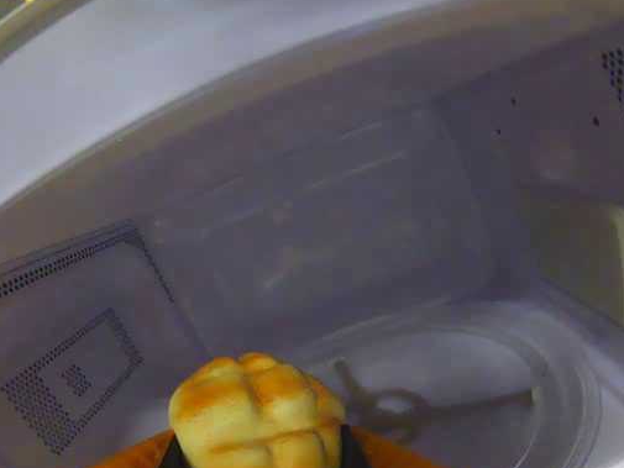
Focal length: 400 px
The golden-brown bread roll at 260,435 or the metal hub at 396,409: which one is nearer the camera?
golden-brown bread roll
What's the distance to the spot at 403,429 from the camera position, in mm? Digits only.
169
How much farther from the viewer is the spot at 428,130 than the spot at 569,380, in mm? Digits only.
106
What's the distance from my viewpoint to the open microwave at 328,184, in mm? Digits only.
266
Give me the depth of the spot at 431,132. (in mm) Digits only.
257
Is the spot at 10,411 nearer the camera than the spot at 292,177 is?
Yes.
